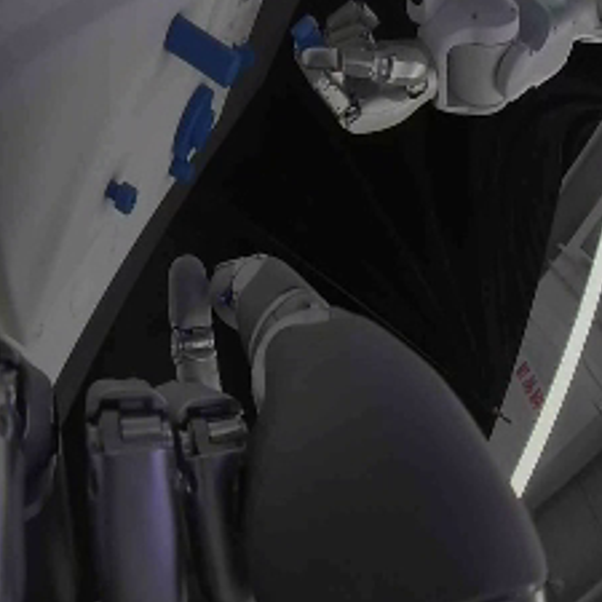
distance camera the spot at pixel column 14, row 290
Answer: 10.4 centimetres
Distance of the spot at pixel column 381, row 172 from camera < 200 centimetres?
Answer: yes
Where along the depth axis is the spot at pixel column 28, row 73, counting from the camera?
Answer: 7.0 centimetres
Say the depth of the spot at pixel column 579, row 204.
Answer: 195.6 centimetres
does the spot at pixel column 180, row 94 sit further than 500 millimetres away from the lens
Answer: no
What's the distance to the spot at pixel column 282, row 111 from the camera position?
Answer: 75.9 centimetres
